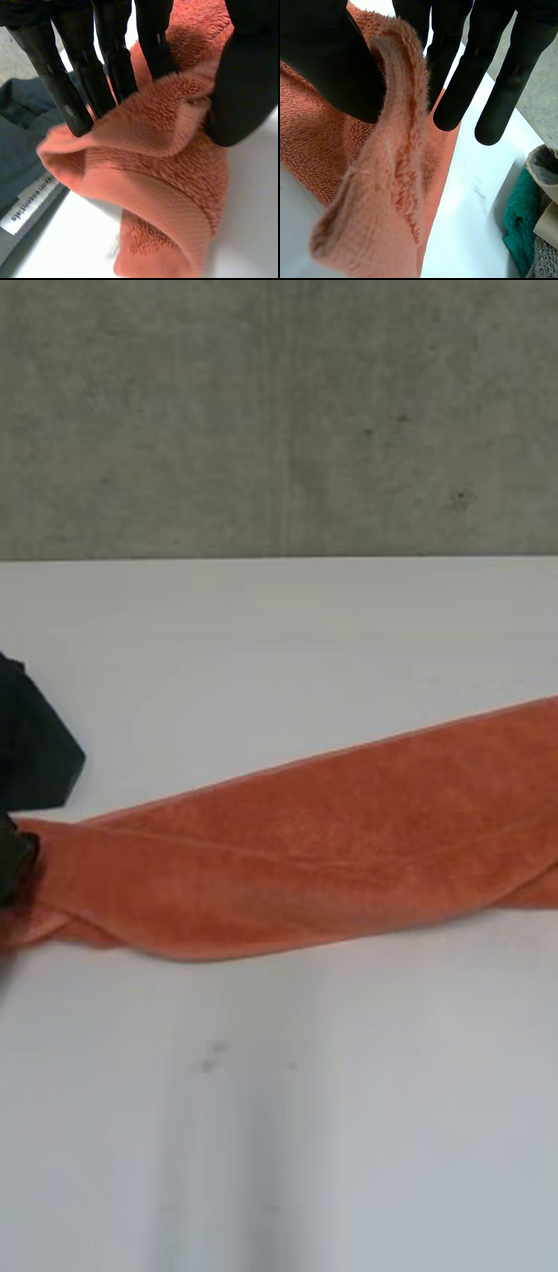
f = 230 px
Question: Please verify whether the lens is less than 30 cm from the spot at pixel (17, 127). Yes or no?
Answer: Yes

Question: Which one is closer to the lens, the spot at pixel (101, 207) or the spot at pixel (245, 146), in this image?
Answer: spot at pixel (245, 146)

Question: Roughly how far is the spot at pixel (101, 207) from the spot at pixel (95, 202) in the actual scene (centimeters)?
Answer: 0.8

Question: Calculate the distance from the spot at pixel (17, 127) to the spot at pixel (245, 146). (Unit: centimeters)
Answer: 21.4

Question: distance from camera to the spot at pixel (5, 236) (centimeters)?
Answer: 19.1

Question: How far off is the spot at pixel (95, 202) from whoever took this picture (centimeters)?
Answer: 18.3

Question: Could you tell me how far apart the spot at pixel (12, 218) and the spot at pixel (15, 228) really are (centimeters)?
Answer: 0.8

Question: Give the depth of the spot at pixel (12, 218) relative to the camera. (Unit: centimeters)
Answer: 19.5

